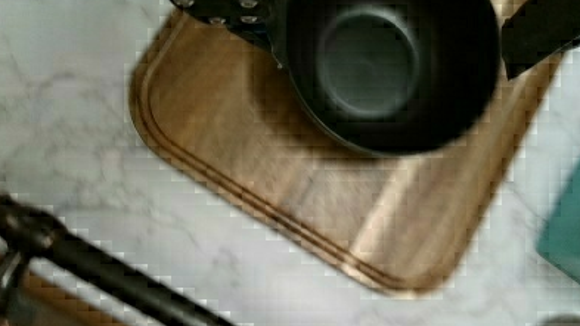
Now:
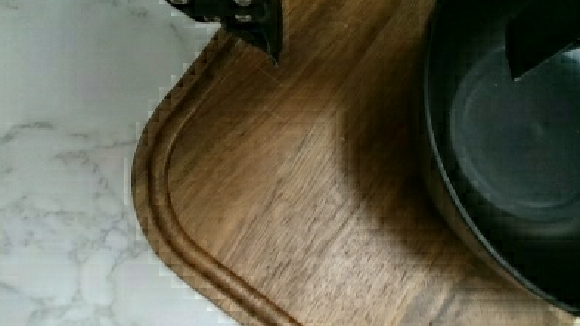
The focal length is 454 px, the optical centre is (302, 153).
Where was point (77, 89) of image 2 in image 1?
[87, 52]
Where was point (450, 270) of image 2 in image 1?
[321, 148]
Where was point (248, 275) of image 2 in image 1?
[204, 158]
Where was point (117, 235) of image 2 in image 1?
[121, 140]
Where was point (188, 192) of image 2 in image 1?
[163, 110]
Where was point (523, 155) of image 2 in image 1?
[362, 80]
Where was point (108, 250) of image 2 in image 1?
[117, 148]
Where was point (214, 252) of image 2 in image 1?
[183, 145]
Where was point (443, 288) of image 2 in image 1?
[317, 158]
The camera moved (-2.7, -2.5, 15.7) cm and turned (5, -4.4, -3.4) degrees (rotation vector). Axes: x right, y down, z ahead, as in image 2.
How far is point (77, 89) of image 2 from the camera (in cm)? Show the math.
Same point in image 1: (87, 52)
Lens distortion: small
With the camera's turn undone = (87, 52) rotated by (-5, 4.4, 3.4) degrees = (136, 84)
Disparity in x = 136 - 77 = 59 px
Pixels from centre = 136 - 302 = -166 px
Depth = (focal length * move right - pixels from centre * move ahead) / disparity = (454 * (-2.7) - (-166) * 15.7) / 59 = (-1225.8 - (-2606.2)) / 59 = 1380.4 / 59 = 23.4 cm
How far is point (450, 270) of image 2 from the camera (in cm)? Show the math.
Same point in image 1: (321, 148)
Lens distortion: small
With the camera's turn undone = (321, 148) rotated by (-5, 4.4, 3.4) degrees = (355, 190)
Disparity in x = 355 - 450 = -95 px
Pixels from centre = 355 - 302 = 53 px
Depth = (focal length * move right - pixels from centre * move ahead) / disparity = (454 * (-2.7) - 53 * 15.7) / (-95) = (-1225.8 - 832.1) / (-95) = -2057.9 / (-95) = 21.7 cm
